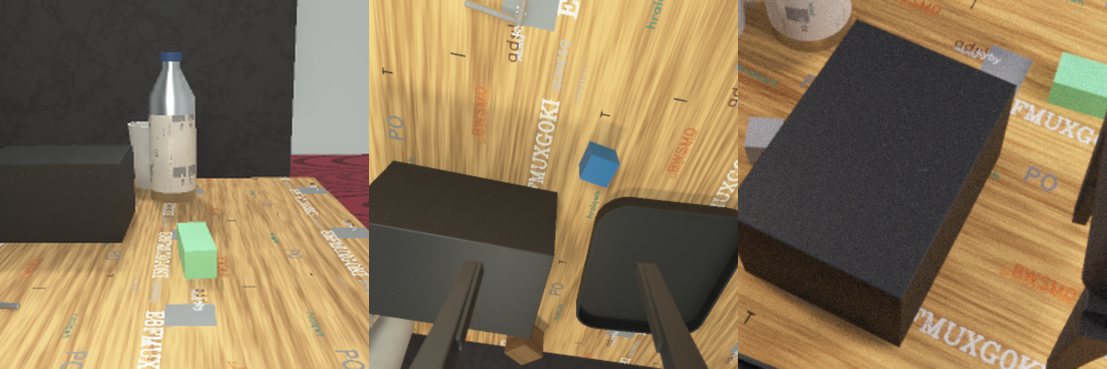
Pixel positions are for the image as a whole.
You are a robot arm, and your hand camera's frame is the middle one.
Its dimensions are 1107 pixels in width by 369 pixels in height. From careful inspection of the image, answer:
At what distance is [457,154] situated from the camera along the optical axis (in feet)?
1.032

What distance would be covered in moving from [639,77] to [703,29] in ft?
0.190

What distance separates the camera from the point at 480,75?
272mm

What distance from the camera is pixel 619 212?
34.3cm

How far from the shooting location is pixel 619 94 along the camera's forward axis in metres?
0.276

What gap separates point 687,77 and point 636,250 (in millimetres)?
200

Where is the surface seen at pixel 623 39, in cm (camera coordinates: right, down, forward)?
(5.6, -11.6, 25.2)

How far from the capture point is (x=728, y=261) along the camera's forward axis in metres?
0.376

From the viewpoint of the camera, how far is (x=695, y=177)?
31.9 centimetres

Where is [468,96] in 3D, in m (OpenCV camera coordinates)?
(-0.076, -0.079, 0.282)

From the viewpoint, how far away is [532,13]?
245 millimetres

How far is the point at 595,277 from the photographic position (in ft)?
1.313

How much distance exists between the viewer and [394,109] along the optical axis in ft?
0.956

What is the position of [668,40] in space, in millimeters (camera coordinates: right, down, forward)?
(92, -115, 251)
